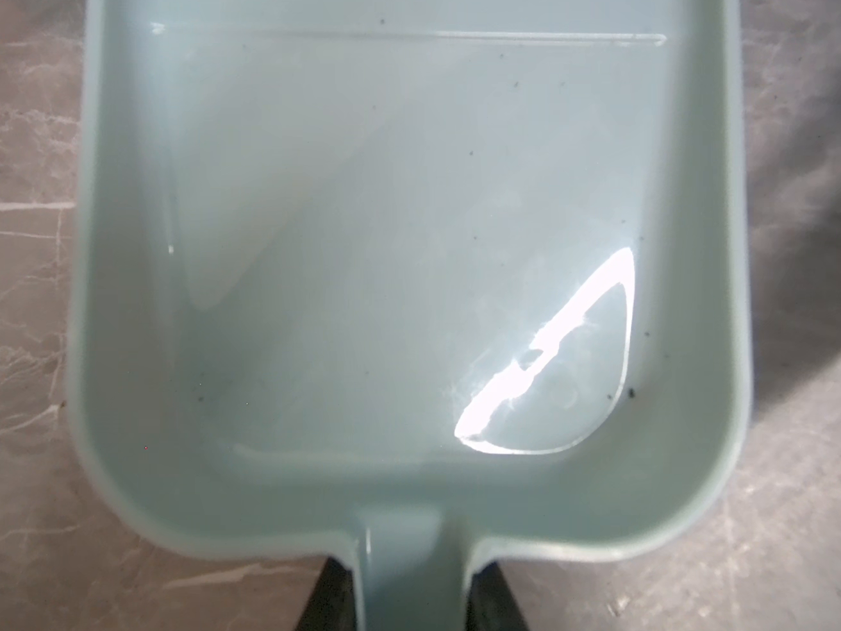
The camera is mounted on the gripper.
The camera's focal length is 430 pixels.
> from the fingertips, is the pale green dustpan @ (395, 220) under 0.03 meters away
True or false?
false
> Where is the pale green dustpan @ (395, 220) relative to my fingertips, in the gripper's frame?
0.003 meters to the left, 0.057 meters up, 0.037 meters forward
